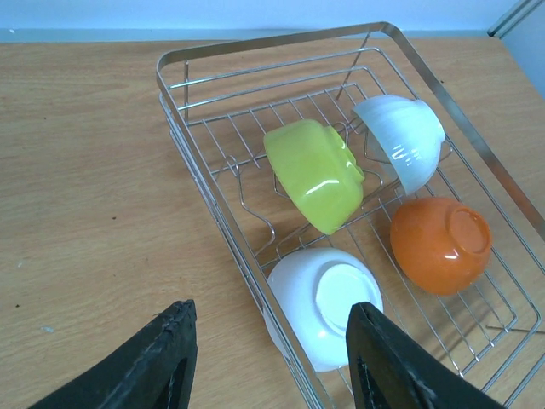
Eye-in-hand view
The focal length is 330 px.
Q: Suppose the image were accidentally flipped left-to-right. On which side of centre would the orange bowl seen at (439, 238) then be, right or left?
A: left
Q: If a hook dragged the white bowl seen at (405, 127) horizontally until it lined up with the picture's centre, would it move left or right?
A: left
